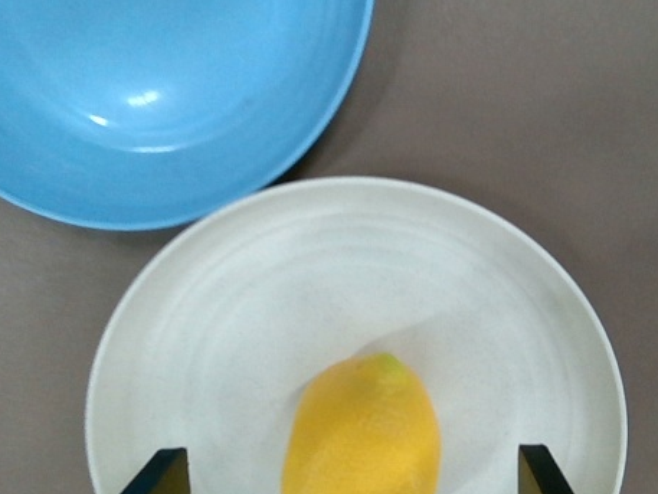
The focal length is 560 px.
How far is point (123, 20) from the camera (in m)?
0.226
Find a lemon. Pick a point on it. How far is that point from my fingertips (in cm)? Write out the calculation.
Where the fingertips would meet: pixel (354, 455), depth ≈ 16.4 cm
Lemon: pixel (360, 474), depth ≈ 19.4 cm
Ahead = object depth − fingertip depth = 19.4 − 16.4 = 3.0 cm
Right of the fingertips ≈ 0.0 cm
Down from the fingertips ≈ 1.8 cm
Distance = √(ahead² + right² + down²) = √(3.0² + 0.0² + 1.8²) = 3.5 cm
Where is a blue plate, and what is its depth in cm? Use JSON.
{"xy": [136, 62], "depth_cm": 22.8}
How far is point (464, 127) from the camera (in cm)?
24.0
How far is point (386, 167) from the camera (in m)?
0.237
